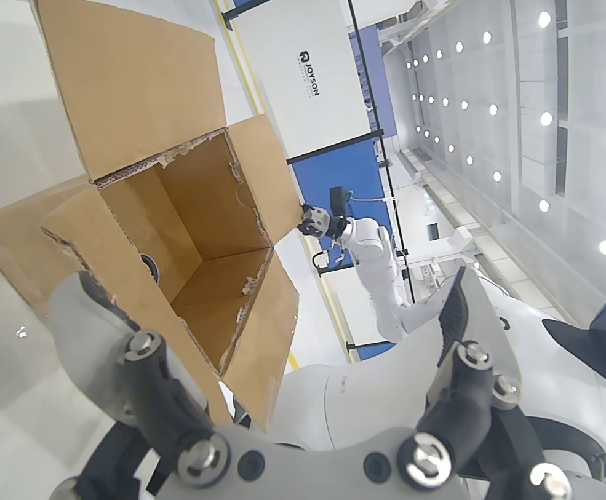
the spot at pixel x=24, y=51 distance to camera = 34 cm
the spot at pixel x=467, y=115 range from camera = 623 cm
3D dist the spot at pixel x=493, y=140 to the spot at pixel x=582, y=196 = 210 cm
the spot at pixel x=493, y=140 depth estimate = 572 cm
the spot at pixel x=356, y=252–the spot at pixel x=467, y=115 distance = 710 cm
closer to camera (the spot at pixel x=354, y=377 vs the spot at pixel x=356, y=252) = the spot at pixel x=354, y=377
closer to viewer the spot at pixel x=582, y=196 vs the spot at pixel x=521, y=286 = the spot at pixel x=582, y=196
